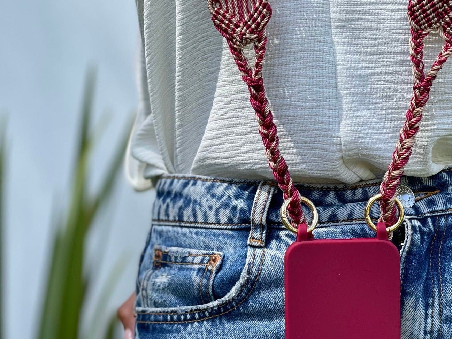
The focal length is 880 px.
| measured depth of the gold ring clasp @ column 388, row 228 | 66.2 cm. |
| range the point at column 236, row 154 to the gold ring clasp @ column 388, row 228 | 13.5 cm. |
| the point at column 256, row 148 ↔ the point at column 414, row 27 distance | 15.6 cm. |
